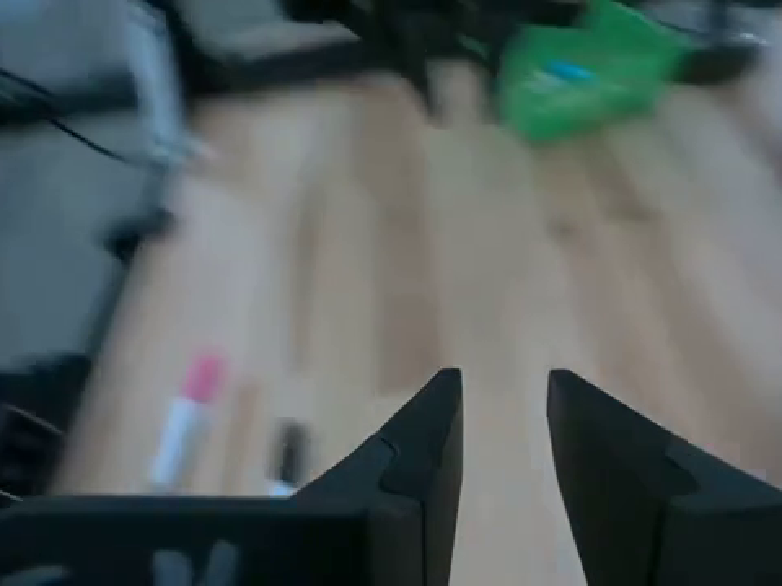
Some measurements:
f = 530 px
Along the gripper's forward direction, how far do the fingertips have left to the pink cap at pixel x=201, y=389? Tell me briefly.
Answer:
195 mm forward.
Along the gripper's forward direction, how far do the fingertips have left to the marker at pixel x=186, y=417? Tell me briefly.
Answer:
176 mm forward.
Does the hand have to go higher or lower in its camera image to point at the pink cap at pixel x=201, y=389? Tell me briefly.
Answer:
Down.
Find the left/right offset of the marker at pixel x=186, y=417 relative to the tips of the gripper. Tell me briefly.
Answer:
173 mm left, approximately.
Which vertical adjustment, up or down in the camera picture, aims the jaws straight at the marker at pixel x=186, y=417? Answer in a sentence.
Answer:
It's down.
Is the pink cap at pixel x=201, y=389 positioned to the left or right of the gripper in this frame? Answer in a sentence.
Answer:
I'd say left.
